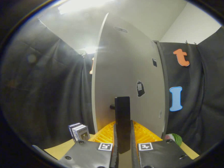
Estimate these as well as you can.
From the camera's viewpoint, the farther of the spot at (172, 104) and the spot at (72, 122) is the spot at (72, 122).
The spot at (64, 67) is more remote from the camera than the spot at (57, 105) by five inches.
The spot at (172, 37) appears at a camera distance of fifty-one inches.
From where the picture was taken, the spot at (181, 37) is about thirty-seven inches away.
The spot at (83, 129) sits twenty-five inches from the camera.
